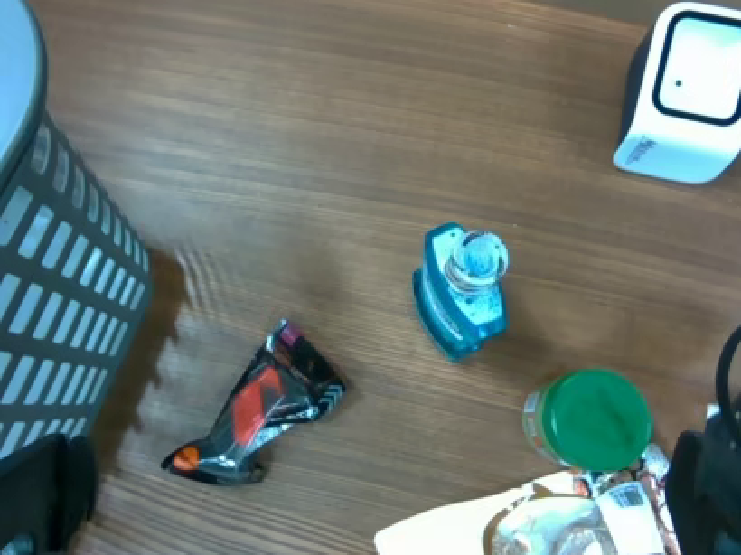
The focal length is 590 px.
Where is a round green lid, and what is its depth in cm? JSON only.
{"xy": [595, 416], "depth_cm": 38.3}
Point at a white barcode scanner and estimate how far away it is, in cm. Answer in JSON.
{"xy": [698, 58], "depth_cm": 46.3}
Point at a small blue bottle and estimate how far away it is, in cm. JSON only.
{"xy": [458, 291], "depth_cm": 34.1}
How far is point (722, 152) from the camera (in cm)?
46.8
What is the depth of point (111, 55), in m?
0.561
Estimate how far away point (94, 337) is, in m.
0.385
